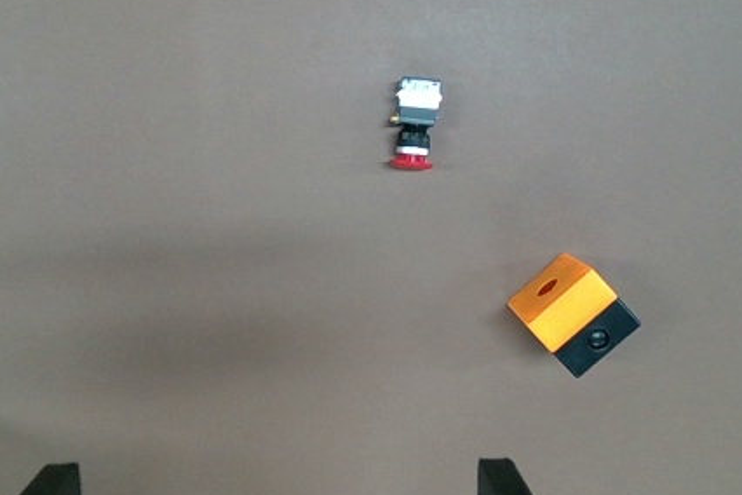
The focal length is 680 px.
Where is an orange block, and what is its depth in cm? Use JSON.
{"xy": [566, 295], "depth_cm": 55.3}
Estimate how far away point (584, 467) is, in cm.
65.6
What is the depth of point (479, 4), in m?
0.59
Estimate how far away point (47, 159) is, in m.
0.62
